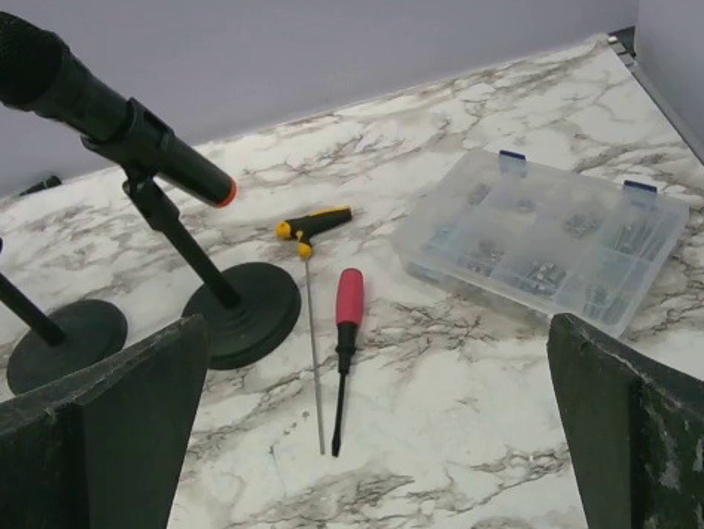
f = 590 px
* **measured depth of the black microphone at (82, 99):** 14.2 in
* **3D distance between the spot at pixel (536, 105) and the black microphone at (82, 99):** 18.3 in
* **camera-to-red-handled screwdriver at (346, 337) distance:** 18.6 in
* **depth at the spot at pixel (536, 105):** 24.9 in
* **viewer distance to the spot at pixel (173, 337):** 5.2 in
* **the spot at pixel (237, 347) vs the spot at pixel (582, 88) farther:** The spot at pixel (582, 88)
* **the spot at pixel (252, 352) camera depth:** 19.6 in
